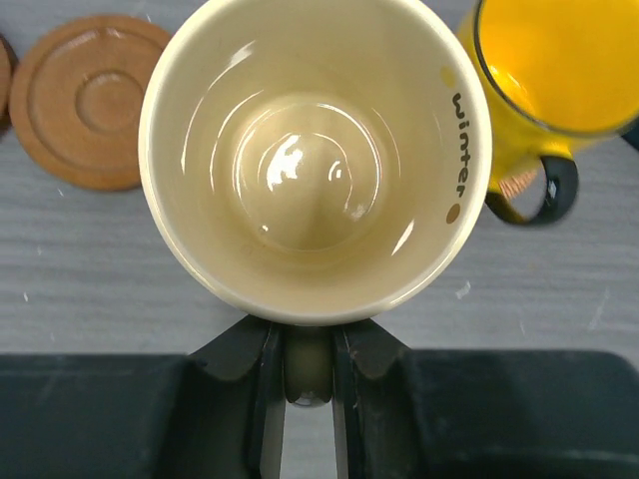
### Compare the pale cream-yellow cup at (316, 150) with the spot at (431, 290): which one is closer to the camera?
1. the pale cream-yellow cup at (316, 150)
2. the spot at (431, 290)
1

### How far back from the lens is the spot at (314, 124)?
1. 13.4 centimeters
2. 25.4 centimeters
1

### Is the spot at (51, 327) or the spot at (379, 82) the nearer one?
1. the spot at (51, 327)
2. the spot at (379, 82)
2

### Guess how far the spot at (326, 461) is from the lens.
1. 10.9 centimeters
2. 22.3 centimeters
3. 5.3 centimeters
4. 2.6 centimeters
2

